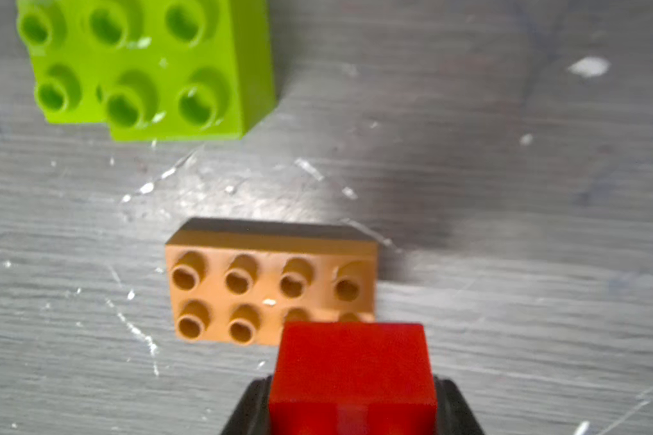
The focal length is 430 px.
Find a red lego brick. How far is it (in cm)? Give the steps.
Pixel: (351, 403)
Edges: (271, 425), (434, 427)
Apparent size = √((434 - 271)² + (427 - 425)²) = 163 px
Real size ≈ 2.9 cm
Distance from the camera = focal length · real size / apparent size = 430 · 2.9 / 163 = 7.7 cm
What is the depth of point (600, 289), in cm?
12.5
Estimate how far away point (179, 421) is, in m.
0.16
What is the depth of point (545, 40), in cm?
10.7
